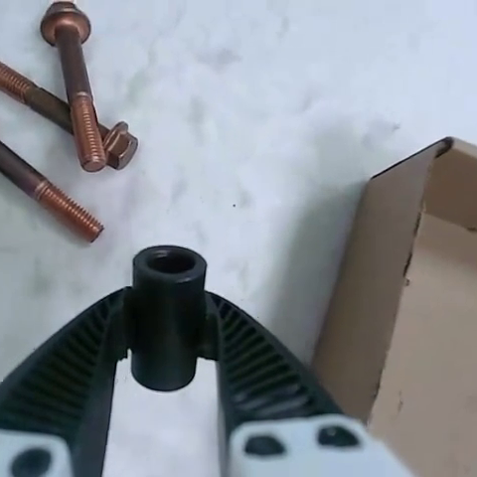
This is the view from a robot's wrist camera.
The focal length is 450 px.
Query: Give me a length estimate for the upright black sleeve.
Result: About 41 millimetres.
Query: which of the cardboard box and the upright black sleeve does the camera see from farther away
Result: I think the cardboard box.
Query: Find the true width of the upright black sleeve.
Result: That'd be about 20 millimetres.
